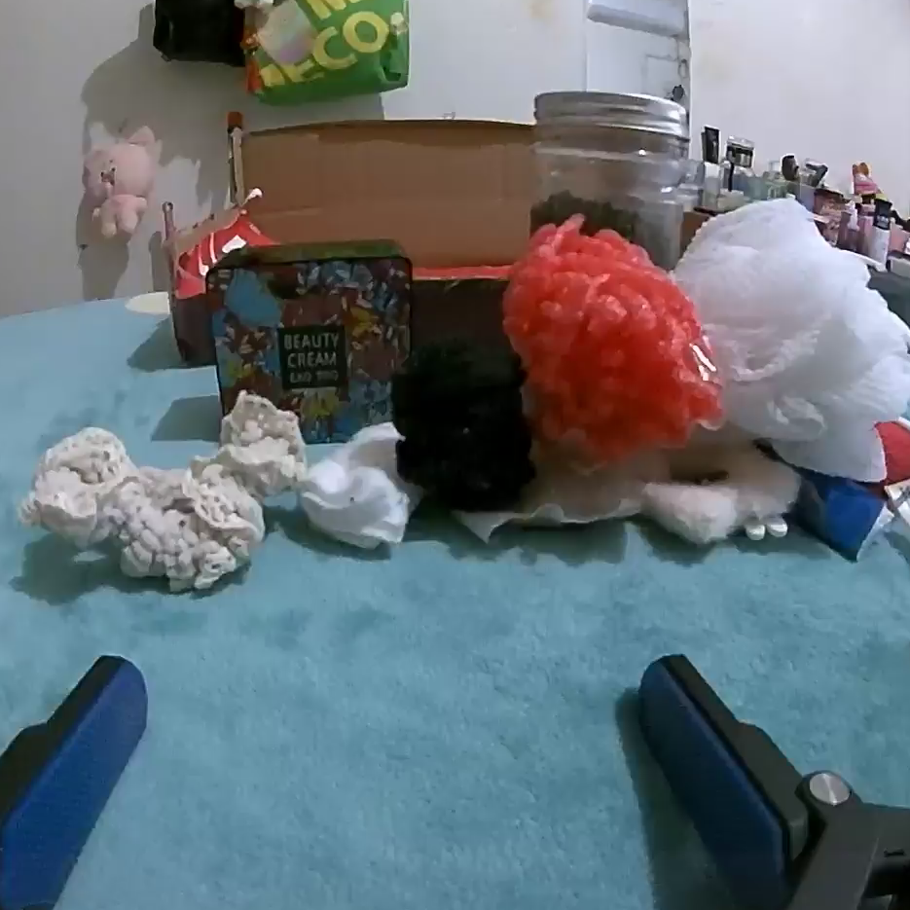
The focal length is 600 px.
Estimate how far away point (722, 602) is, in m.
0.131
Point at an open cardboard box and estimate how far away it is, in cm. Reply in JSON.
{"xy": [390, 192], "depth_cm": 47.9}
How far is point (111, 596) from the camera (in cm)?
13.6
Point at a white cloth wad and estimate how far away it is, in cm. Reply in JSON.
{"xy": [356, 489], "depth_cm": 14.8}
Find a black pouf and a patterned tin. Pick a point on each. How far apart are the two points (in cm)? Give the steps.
Black pouf: pixel (463, 425), depth ≈ 14.1 cm
Patterned tin: pixel (312, 338), depth ≈ 19.2 cm
Gap across the image ≈ 5.6 cm
Depth gap = 19.2 − 14.1 = 5.1 cm
Straight-line distance = √(gap across the image² + depth gap²) = √(5.6² + 5.1²) = 7.6 cm
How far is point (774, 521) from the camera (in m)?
0.147
